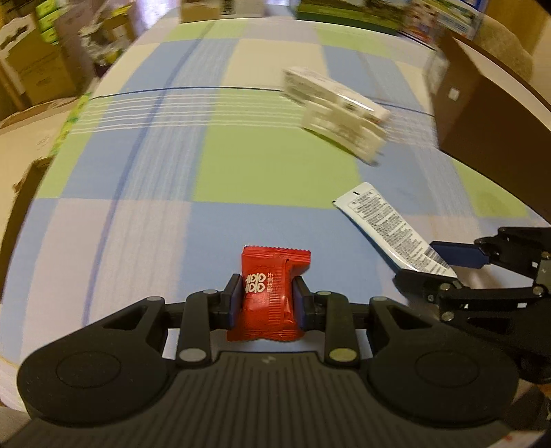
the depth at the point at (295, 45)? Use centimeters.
36.6
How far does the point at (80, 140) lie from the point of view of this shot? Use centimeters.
23.8
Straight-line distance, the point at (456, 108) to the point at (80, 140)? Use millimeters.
451
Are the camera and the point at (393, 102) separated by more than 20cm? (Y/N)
Y
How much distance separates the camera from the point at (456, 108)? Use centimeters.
22.2
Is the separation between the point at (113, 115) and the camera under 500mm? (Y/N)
Y
